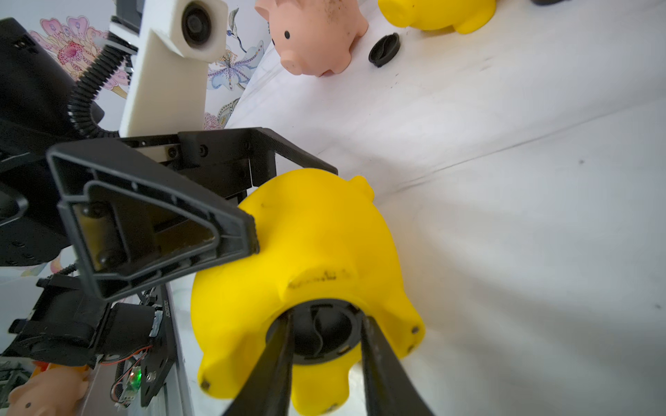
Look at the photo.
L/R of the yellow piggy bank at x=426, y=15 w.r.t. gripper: Right
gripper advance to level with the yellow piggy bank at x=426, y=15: 0.151 metres
